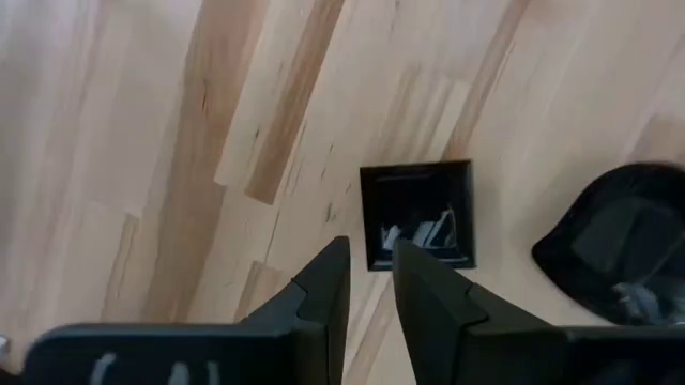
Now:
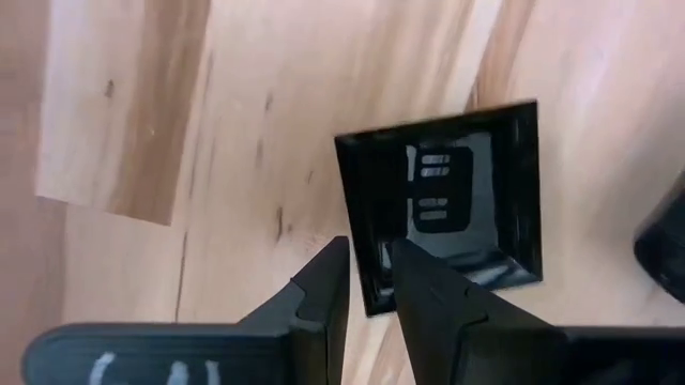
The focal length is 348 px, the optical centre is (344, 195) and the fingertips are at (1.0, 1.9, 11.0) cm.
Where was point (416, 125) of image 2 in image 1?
[408, 166]
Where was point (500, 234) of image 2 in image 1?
[457, 238]
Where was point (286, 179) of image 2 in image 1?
[335, 188]
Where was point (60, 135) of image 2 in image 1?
[231, 153]
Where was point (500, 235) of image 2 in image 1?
[457, 238]
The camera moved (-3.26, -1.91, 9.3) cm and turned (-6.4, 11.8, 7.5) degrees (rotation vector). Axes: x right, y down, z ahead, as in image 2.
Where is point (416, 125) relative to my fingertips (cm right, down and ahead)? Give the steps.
Same point in image 1: (408, 166)
Lens distortion: small
Corrected for the turn = (408, 166) rotated by (6.4, -11.8, -7.5) degrees = (329, 124)
Parallax in x = 329 − 416 = -87 px
Pixels from centre = 329 − 344 = -15 px
Depth = (focal length × move right − pixels from centre × move ahead) / parallax = (348 × (-3.26) − (-15) × 9.3) / (-87) = (-1134.48 − (-139.5)) / (-87) = -994.98 / (-87) = 11.4 cm
Right of the camera = (x − centre x) × depth / focal length = (416 − 344) × 11.4 / 348 = 2.4 cm
Down from the camera = (y − centre y) × depth / focal length = (125 − 195) × 11.4 / 348 = -2.3 cm
Offset = (right, down, depth) − fingertips = (2.4, -2.3, 11.4) − (1.0, 1.9, 11.0) = (1.4, -4.2, 0.4) cm
Between the fingers? no
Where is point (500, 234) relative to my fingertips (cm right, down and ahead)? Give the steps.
Same point in image 1: (457, 238)
Lens distortion: small
Corrected for the turn = (457, 238) rotated by (6.4, -11.8, -7.5) degrees = (383, 188)
Parallax in x = 383 − 500 = -117 px
Pixels from centre = 383 − 344 = 39 px
Depth = (focal length × move right − pixels from centre × move ahead) / parallax = (348 × (-3.26) − 39 × 9.3) / (-117) = (-1134.48 − 362.7) / (-117) = -1497.18 / (-117) = 12.8 cm
Right of the camera = (x − centre x) × depth / focal length = (500 − 344) × 12.8 / 348 = 5.7 cm
Down from the camera = (y − centre y) × depth / focal length = (234 − 195) × 12.8 / 348 = 1.4 cm
Offset = (right, down, depth) − fingertips = (5.7, 1.4, 12.8) − (1.0, 1.9, 11.0) = (4.7, -0.5, 1.8) cm
Between the fingers? no
